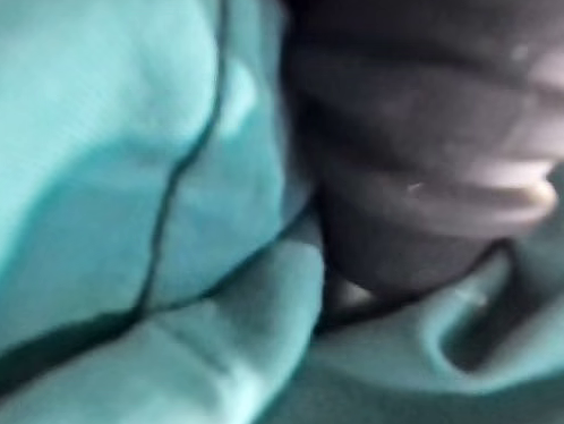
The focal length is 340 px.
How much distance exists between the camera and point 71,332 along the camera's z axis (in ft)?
0.253

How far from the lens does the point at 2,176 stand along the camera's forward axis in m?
0.061

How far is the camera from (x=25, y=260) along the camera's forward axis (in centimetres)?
7.2

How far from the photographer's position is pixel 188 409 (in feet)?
0.272

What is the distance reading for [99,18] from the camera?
0.062 metres

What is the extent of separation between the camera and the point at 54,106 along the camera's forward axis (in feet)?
0.207

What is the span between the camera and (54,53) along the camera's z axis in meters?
0.061

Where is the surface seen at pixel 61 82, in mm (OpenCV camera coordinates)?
(-40, -24, 64)

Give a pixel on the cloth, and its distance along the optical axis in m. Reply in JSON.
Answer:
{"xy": [82, 113], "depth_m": 0.068}

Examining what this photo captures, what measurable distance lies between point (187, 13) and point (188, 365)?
3.06 inches

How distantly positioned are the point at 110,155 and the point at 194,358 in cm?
5.0

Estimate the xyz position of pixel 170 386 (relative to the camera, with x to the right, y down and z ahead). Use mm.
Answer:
(-27, 42, 82)

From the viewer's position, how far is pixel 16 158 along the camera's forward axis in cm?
6.1

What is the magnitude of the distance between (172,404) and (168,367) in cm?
1.0
